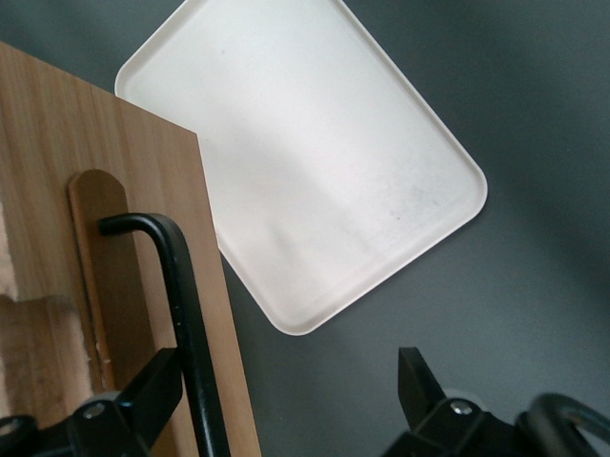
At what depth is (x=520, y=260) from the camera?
1.173 feet

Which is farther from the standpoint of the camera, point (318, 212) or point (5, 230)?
point (318, 212)

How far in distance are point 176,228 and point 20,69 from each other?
88mm

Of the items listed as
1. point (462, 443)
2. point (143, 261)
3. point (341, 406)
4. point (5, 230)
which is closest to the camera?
point (462, 443)

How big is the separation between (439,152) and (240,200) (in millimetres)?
221

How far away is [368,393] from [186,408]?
27.9cm

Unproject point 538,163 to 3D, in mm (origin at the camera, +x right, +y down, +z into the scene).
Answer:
(220, -63, 349)

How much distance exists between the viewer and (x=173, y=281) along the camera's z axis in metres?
0.141

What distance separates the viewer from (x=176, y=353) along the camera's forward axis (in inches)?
5.41

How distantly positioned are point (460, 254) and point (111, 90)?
17.95 inches

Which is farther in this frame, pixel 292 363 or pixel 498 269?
pixel 292 363

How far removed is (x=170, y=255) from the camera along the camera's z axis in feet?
0.472

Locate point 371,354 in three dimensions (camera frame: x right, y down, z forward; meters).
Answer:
(0.067, 0.137, 0.398)

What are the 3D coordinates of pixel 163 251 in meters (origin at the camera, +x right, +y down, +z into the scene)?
(-0.058, 0.009, 0.145)

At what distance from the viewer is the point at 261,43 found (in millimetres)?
406

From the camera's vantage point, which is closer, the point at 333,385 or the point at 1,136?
the point at 1,136

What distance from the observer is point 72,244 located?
0.478 feet

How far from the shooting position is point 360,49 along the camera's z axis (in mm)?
382

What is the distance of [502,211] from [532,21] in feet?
0.595

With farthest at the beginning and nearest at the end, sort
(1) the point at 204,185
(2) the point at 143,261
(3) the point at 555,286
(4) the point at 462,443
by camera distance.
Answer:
(3) the point at 555,286
(1) the point at 204,185
(2) the point at 143,261
(4) the point at 462,443

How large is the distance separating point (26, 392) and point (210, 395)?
0.197 ft

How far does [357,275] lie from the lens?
39.5cm

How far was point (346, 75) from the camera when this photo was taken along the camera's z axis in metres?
0.387
